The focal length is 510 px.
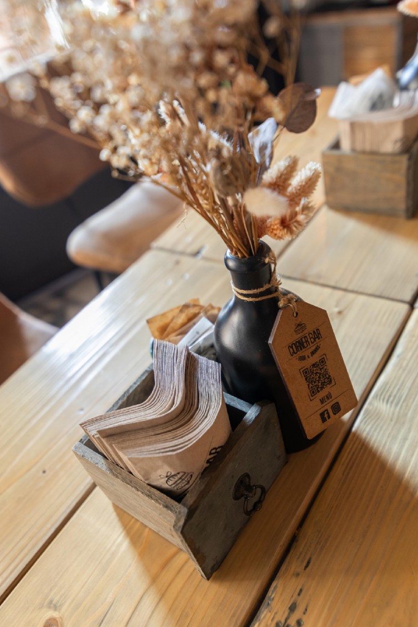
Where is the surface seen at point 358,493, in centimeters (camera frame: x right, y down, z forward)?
(19, 23, 65)

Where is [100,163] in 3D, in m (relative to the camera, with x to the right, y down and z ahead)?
(-0.49, -0.68, 2.32)

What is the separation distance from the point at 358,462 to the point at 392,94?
0.81m

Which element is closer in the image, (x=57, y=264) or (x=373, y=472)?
(x=373, y=472)

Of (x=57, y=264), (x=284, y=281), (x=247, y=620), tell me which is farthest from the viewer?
(x=57, y=264)

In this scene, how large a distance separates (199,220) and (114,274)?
1.56 m

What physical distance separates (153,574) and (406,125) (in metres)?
0.94

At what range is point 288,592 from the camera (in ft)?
1.90

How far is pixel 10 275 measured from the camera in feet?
8.88

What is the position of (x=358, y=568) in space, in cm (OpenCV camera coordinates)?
(17, 29, 58)

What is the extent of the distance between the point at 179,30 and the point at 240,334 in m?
0.35

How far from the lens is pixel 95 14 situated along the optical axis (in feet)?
1.42

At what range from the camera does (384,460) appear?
68 centimetres

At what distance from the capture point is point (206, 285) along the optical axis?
3.53 feet

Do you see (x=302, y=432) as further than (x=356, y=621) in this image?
Yes

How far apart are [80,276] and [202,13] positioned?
8.82ft

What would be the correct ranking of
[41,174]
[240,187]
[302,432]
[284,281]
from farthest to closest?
1. [41,174]
2. [284,281]
3. [302,432]
4. [240,187]

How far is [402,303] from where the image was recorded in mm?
898

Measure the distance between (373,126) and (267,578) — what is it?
88 cm

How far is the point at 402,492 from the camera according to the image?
2.09ft

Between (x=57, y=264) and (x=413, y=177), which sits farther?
(x=57, y=264)

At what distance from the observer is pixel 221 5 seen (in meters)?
0.37

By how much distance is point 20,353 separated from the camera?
4.33ft
